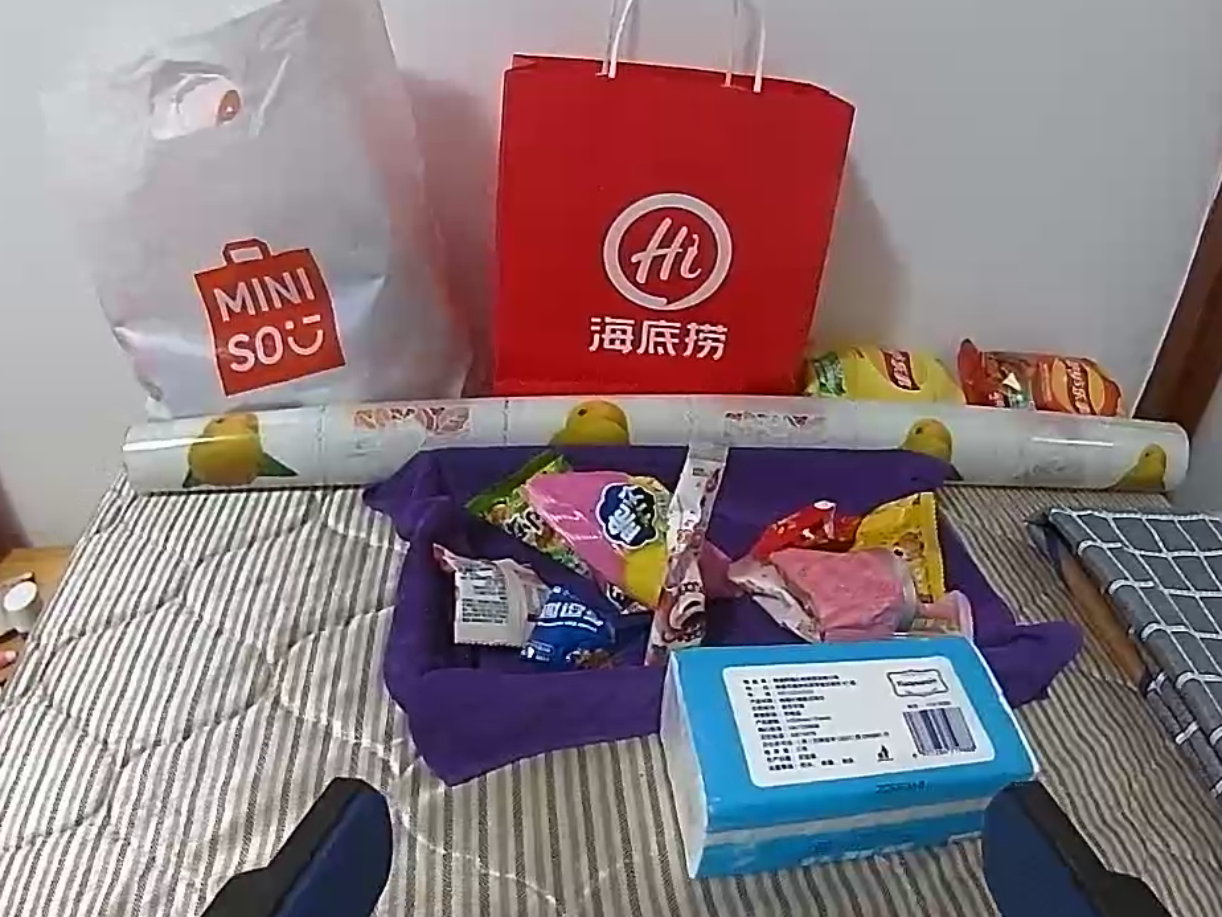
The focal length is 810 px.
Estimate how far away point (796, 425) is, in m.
0.560
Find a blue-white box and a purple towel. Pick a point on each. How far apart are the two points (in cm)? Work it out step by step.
Blue-white box: at (800, 756), depth ≈ 32.6 cm
Purple towel: at (476, 708), depth ≈ 35.7 cm
Difference in the image plane ≈ 14.3 cm
Depth difference = 35.7 - 32.6 = 3.1 cm
Straight-line distance = √(difference in the image plane² + depth difference²) = √(14.3² + 3.1²) = 14.6 cm
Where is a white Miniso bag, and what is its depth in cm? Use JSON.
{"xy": [241, 176], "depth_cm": 38.4}
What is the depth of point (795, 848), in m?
0.335
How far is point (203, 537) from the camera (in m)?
0.462
